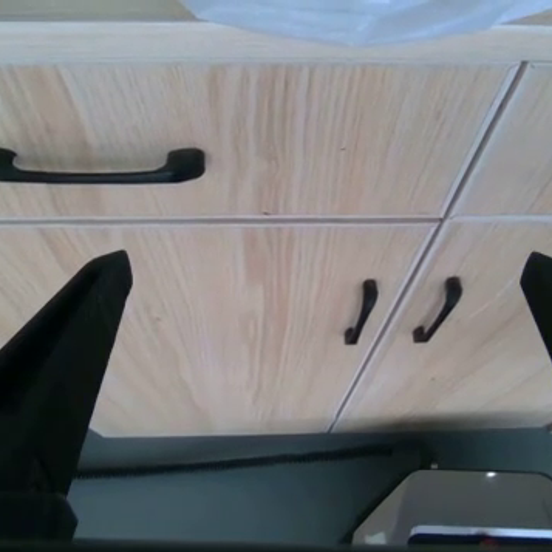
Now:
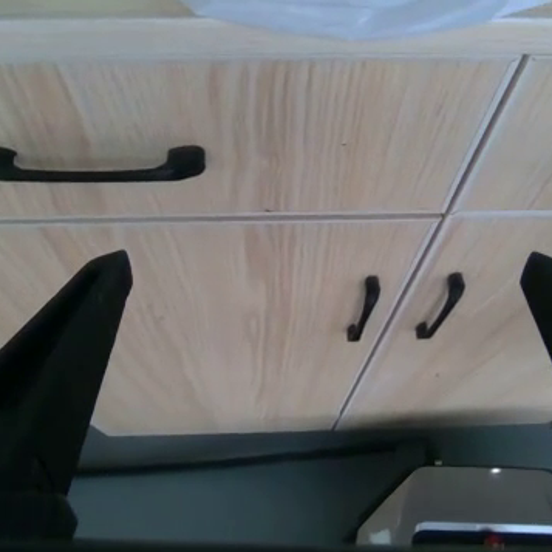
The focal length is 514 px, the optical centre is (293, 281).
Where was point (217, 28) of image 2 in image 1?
[218, 32]
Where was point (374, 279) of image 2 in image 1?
[372, 282]
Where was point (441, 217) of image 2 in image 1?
[439, 221]
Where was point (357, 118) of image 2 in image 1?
[357, 122]
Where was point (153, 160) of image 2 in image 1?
[153, 162]
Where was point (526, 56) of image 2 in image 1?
[525, 63]
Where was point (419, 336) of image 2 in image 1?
[416, 340]
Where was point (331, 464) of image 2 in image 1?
[327, 467]
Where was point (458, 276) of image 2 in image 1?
[455, 280]
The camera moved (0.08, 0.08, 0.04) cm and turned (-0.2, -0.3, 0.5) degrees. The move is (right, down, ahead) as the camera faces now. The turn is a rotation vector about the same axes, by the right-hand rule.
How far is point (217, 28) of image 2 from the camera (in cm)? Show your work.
In image 1: (218, 32)
Lens distortion: small
With the camera's turn undone = (218, 32) rotated by (0.2, 0.3, -0.5) degrees = (218, 31)
Parallax in y = 31 - 28 = 3 px, too small to triangulate
Depth ≈ 22.4 cm
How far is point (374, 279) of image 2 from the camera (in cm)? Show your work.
In image 1: (372, 282)
Lens distortion: small
With the camera's turn undone = (372, 282) rotated by (0.2, 0.3, -0.5) degrees = (375, 280)
Parallax in x = 375 - 374 = 1 px, too small to triangulate
Depth ≈ 42.7 cm
